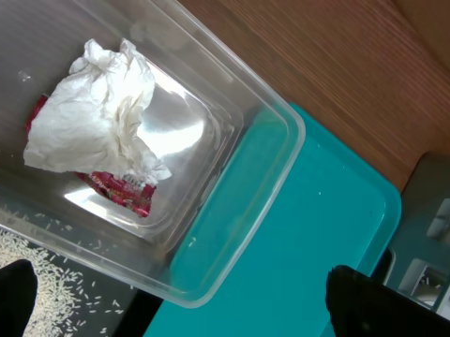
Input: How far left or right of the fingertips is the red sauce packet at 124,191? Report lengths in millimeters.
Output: left 53 mm
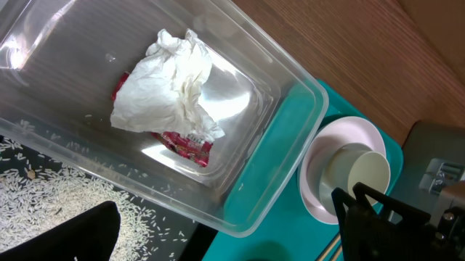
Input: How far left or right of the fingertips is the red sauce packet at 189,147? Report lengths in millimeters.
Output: left 50 mm
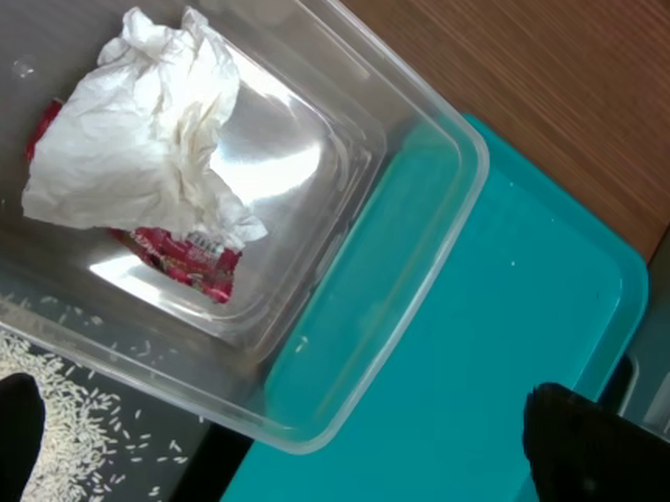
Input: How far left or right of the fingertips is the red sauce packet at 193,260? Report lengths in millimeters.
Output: left 51 mm
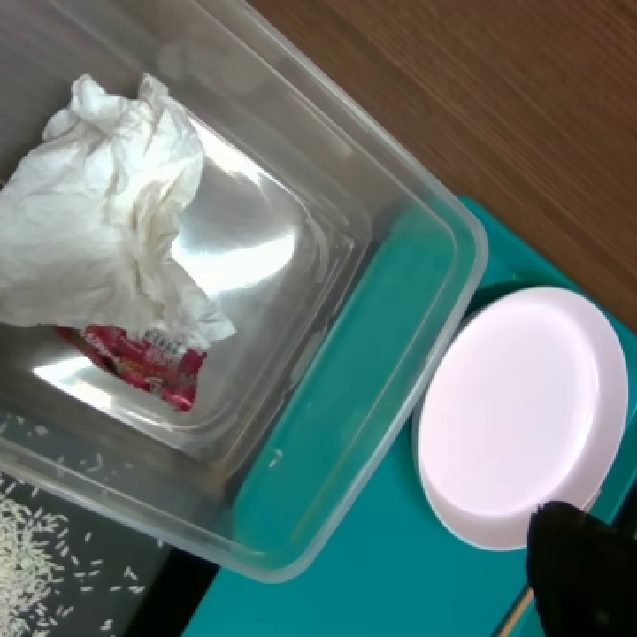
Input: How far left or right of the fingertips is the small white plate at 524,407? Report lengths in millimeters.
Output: right 193 mm
